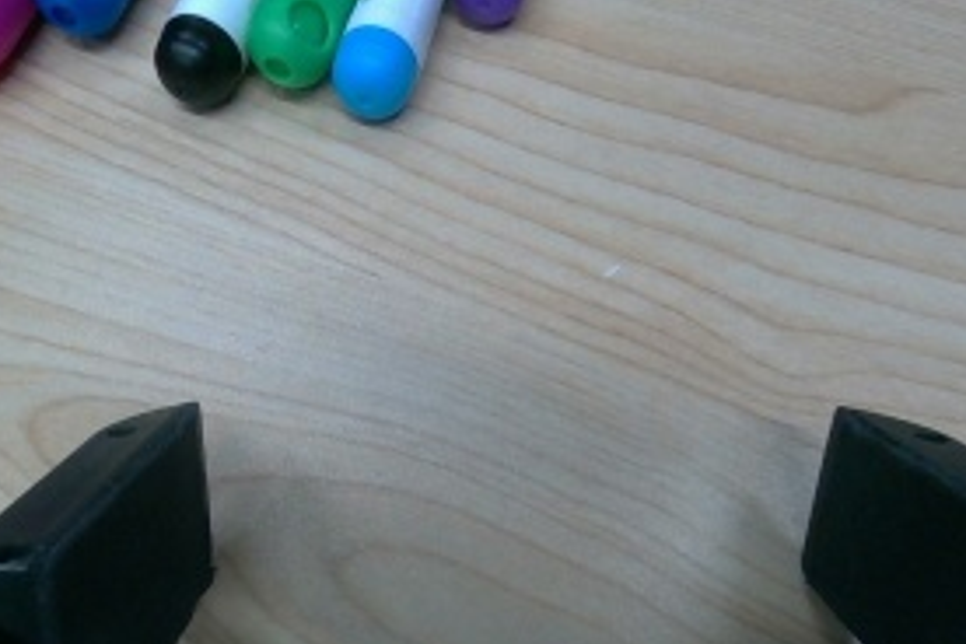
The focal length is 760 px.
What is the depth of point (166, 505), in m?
0.078
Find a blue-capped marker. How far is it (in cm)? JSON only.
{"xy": [358, 82], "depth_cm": 13.2}
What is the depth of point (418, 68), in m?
0.136
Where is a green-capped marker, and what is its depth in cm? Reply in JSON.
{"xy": [288, 40], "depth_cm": 13.3}
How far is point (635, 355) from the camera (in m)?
0.118
